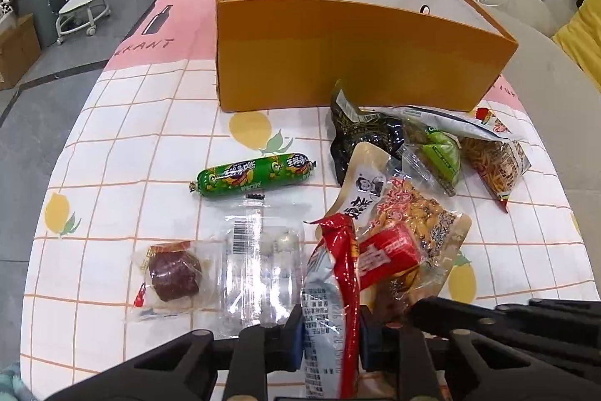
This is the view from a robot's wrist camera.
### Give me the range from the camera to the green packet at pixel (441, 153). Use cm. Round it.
About 23 cm

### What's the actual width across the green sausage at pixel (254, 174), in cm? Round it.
About 2 cm

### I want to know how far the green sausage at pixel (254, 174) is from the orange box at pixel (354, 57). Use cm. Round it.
About 13 cm

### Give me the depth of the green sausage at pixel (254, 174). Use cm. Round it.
About 21 cm

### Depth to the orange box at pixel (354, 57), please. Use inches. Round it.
About 9 in

